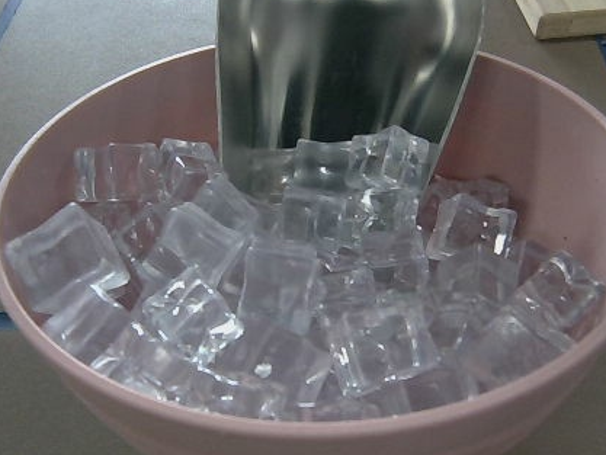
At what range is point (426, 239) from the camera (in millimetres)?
248

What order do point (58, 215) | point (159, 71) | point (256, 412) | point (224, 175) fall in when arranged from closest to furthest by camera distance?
1. point (256, 412)
2. point (58, 215)
3. point (224, 175)
4. point (159, 71)

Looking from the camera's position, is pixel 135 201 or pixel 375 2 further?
pixel 135 201

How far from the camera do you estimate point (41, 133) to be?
0.23 metres

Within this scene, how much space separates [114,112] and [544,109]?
0.16 meters

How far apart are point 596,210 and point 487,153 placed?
55mm

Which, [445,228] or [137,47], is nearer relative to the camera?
[445,228]

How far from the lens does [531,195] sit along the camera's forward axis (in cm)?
25.2

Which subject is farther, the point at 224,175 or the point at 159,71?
the point at 159,71

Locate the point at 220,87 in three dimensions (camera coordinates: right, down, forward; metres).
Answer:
(-0.031, -0.052, 0.249)

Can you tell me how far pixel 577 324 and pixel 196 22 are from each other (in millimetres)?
340

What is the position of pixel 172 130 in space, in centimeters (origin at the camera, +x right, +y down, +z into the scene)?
(-5.3, -3.9, 27.3)

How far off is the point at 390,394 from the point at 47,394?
6.29 inches

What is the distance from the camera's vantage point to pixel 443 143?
0.25 metres

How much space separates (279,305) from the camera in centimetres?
20.3

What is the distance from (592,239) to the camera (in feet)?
0.73

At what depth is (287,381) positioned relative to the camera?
19.2cm

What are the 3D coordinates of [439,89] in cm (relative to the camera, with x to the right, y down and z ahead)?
(5.0, -5.0, 24.4)

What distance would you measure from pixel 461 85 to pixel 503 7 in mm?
239

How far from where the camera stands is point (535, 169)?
0.25m

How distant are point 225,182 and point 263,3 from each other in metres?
0.07

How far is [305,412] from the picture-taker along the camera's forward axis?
187 millimetres

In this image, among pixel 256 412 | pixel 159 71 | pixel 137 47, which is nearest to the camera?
pixel 256 412
